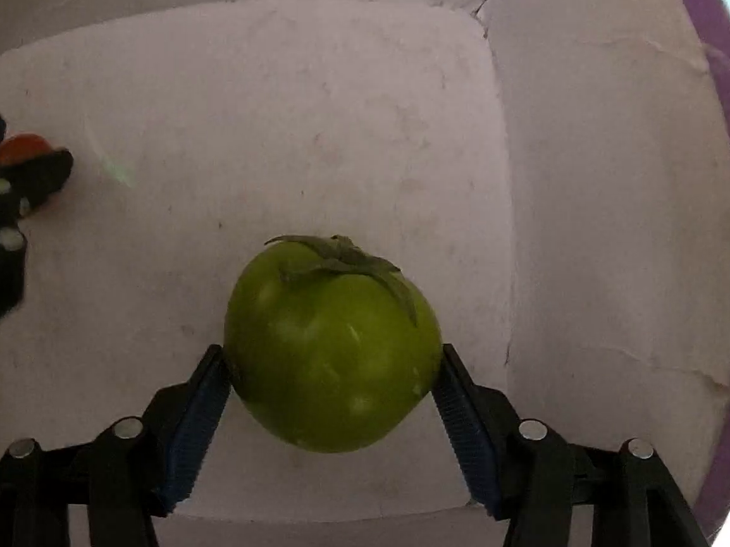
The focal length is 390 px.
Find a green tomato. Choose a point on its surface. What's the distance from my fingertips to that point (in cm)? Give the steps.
Where the fingertips would meet: at (333, 363), depth ≈ 12.9 cm
Green tomato: at (335, 343), depth ≈ 8.7 cm
Ahead = object depth - fingertip depth = 8.7 - 12.9 = -4.2 cm
Right of the fingertips ≈ 0.0 cm
Down from the fingertips ≈ -1.7 cm
Total distance = √(ahead² + right² + down²) = √((-4.2)² + 0.0² + (-1.7)²) = 4.5 cm
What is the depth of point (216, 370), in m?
0.100
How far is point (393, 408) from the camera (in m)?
0.091
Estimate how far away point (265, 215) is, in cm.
14.7
